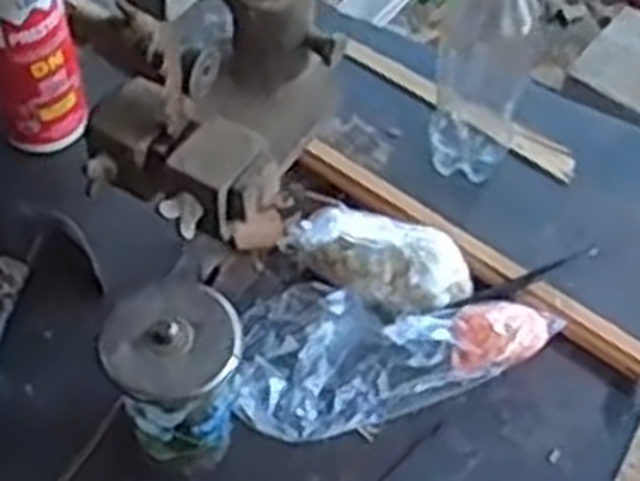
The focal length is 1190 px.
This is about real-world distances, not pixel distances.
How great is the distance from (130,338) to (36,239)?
192 mm

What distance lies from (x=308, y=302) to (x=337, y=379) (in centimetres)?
5.6

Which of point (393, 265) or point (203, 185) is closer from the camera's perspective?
point (203, 185)

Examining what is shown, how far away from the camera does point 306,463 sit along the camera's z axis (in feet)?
2.440

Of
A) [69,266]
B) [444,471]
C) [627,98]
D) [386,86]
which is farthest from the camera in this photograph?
[627,98]

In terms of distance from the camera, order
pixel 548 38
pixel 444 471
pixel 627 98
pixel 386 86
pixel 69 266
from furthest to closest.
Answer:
pixel 548 38
pixel 627 98
pixel 386 86
pixel 69 266
pixel 444 471

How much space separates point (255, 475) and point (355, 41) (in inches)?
15.26

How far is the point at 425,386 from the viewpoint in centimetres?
77.2

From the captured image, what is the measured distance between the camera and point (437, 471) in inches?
29.21

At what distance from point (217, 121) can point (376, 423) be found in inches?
8.61

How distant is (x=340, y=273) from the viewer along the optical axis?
800 millimetres

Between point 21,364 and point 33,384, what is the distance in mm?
16

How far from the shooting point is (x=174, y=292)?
2.252 ft

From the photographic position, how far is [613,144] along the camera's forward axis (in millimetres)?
907

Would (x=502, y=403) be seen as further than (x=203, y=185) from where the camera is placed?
Yes

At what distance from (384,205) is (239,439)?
20.7 centimetres

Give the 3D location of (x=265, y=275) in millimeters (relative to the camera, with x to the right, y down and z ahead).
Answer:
(-38, 25, 829)

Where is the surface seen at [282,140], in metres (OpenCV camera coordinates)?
(-0.024, -0.064, 0.768)

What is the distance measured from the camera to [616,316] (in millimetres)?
803

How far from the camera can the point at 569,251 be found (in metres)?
0.848

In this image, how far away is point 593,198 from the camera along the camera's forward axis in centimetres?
87.8

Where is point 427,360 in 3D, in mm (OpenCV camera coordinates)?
(70, 78, 766)
